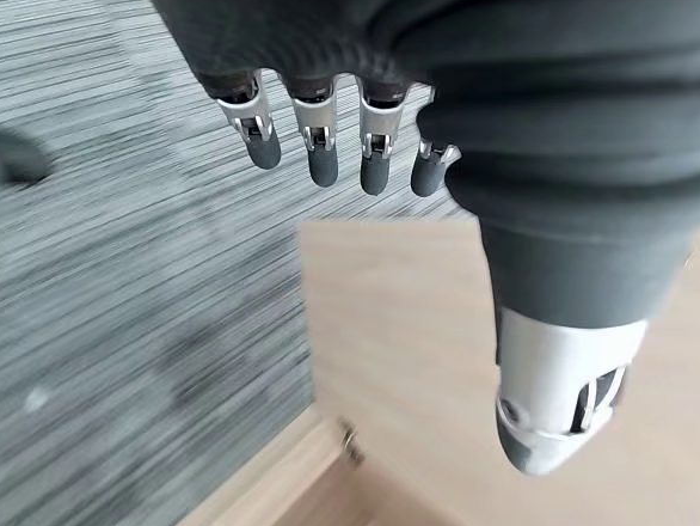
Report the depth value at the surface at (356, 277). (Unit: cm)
Close to 60.8 cm.
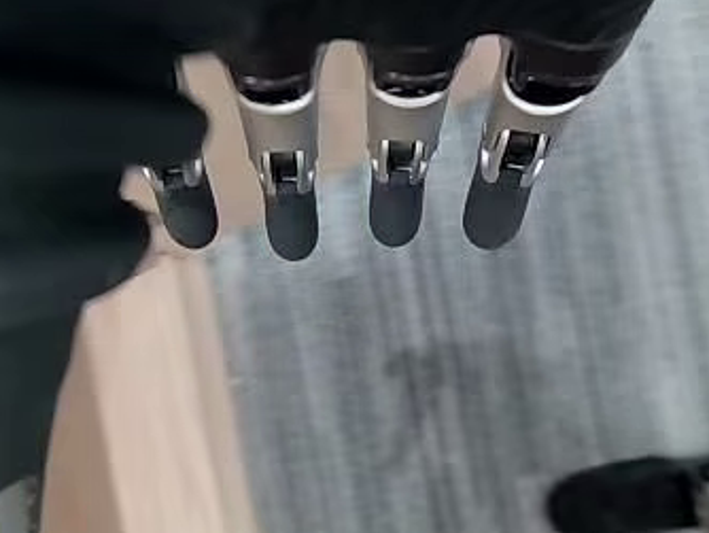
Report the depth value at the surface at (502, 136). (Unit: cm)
Close to 16.2 cm.
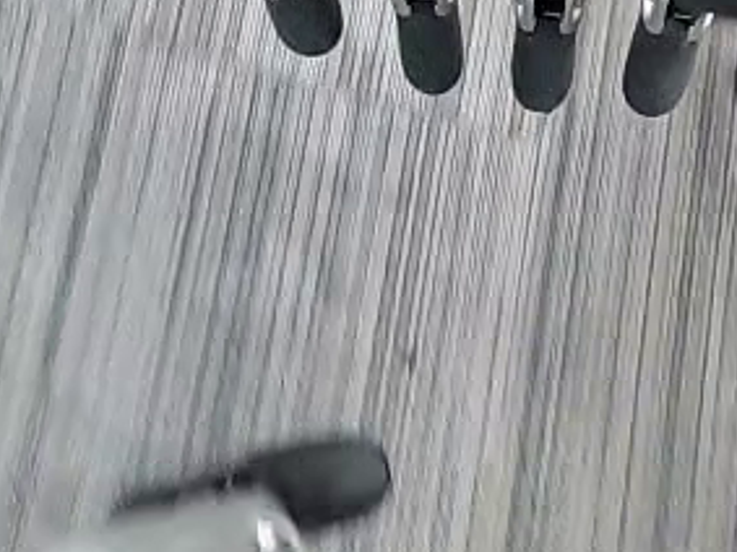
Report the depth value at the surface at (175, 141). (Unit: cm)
Close to 60.7 cm.
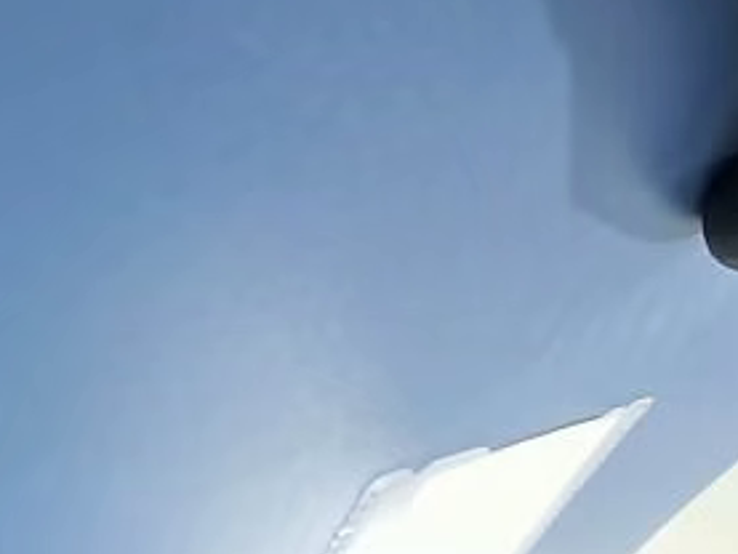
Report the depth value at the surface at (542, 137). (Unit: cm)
Close to 9.8 cm.
